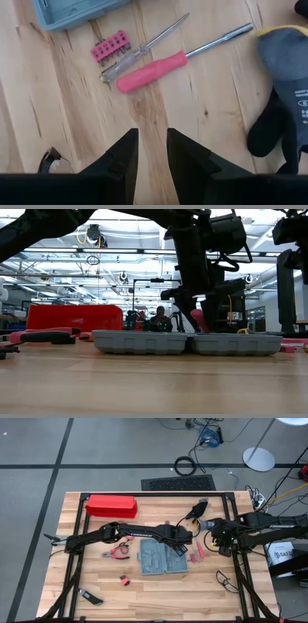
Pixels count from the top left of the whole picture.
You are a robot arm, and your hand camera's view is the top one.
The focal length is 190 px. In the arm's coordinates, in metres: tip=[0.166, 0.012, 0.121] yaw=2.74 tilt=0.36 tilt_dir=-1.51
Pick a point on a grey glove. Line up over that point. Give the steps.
Grey glove: pixel (287, 79)
Spot straight below the gripper: (159, 114)
Offset right in the picture ≈ 0.129 m
Offset up in the picture ≈ 0.039 m
Picture right, in the arm's axes = (cos(yaw), sin(yaw)) = (cos(2.74), sin(2.74)) = (-0.920, 0.391)
Picture up, in the arm's axes = (-sin(yaw), cos(yaw)) = (-0.391, -0.920)
Move = offset right · picture right + offset up · picture up = 0.129 · (-0.920, 0.391) + 0.039 · (-0.391, -0.920) = (-0.134, 0.015) m
Goal = tip + move = (0.166, 0.012) + (-0.134, 0.015) = (0.032, 0.027) m
Length of the move = √((-0.134)² + 0.015²) = 0.135 m
Already lined up (within 0.02 m)? 0.135 ≥ 0.02, so no
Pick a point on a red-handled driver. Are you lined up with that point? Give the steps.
Red-handled driver: pixel (168, 64)
Spot straight below the gripper: (159, 114)
Offset right in the picture ≈ 0.010 m
Offset up in the picture ≈ 0.059 m
Picture right, in the arm's axes = (cos(yaw), sin(yaw)) = (cos(2.74), sin(2.74)) = (-0.920, 0.391)
Picture up, in the arm's axes = (-sin(yaw), cos(yaw)) = (-0.391, -0.920)
Move = offset right · picture right + offset up · picture up = 0.010 · (-0.920, 0.391) + 0.059 · (-0.391, -0.920) = (-0.032, -0.050) m
Goal = tip + move = (0.166, 0.012) + (-0.032, -0.050) = (0.134, -0.038) m
Length of the move = √((-0.032)² + (-0.050)²) = 0.059 m
Lined up (within 0.02 m)? 0.059 ≥ 0.02, so no
